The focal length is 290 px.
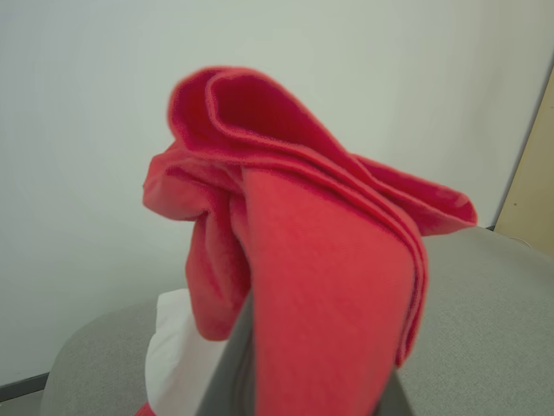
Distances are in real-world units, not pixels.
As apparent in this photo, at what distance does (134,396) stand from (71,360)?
0.144 meters

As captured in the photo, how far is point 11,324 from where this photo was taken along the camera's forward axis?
0.629 metres

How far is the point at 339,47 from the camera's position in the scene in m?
0.687

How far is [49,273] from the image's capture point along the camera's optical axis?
62.3 cm

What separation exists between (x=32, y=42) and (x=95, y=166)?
0.224 metres

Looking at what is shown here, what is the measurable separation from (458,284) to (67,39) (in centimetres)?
83.0

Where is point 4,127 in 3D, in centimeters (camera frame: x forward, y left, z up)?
(49.3, 46.9, 13.8)

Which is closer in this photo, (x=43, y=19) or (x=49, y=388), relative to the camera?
(x=49, y=388)

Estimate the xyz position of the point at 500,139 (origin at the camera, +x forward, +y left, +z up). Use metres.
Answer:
(1.171, -0.963, 0.295)

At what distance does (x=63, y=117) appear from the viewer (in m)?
0.524

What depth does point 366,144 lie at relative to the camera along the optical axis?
0.844m

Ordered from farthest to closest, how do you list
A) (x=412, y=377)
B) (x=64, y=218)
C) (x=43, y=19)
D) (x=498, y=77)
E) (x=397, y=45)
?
(x=498, y=77), (x=397, y=45), (x=64, y=218), (x=43, y=19), (x=412, y=377)

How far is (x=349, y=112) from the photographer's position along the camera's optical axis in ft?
2.551

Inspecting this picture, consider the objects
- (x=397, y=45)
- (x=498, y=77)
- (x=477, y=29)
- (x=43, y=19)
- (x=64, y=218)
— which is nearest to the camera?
(x=43, y=19)

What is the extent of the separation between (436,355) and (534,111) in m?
1.334

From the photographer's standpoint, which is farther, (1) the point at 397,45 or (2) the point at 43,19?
(1) the point at 397,45

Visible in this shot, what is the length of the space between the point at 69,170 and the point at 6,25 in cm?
24.8

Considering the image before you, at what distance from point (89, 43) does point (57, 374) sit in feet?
1.731

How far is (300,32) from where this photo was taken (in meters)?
0.634

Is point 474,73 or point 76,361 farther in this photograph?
point 474,73

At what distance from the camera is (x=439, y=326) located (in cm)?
45.1

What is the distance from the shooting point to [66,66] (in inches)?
19.51

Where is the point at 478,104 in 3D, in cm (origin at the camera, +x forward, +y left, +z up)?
(101.0, -74.4, 38.4)
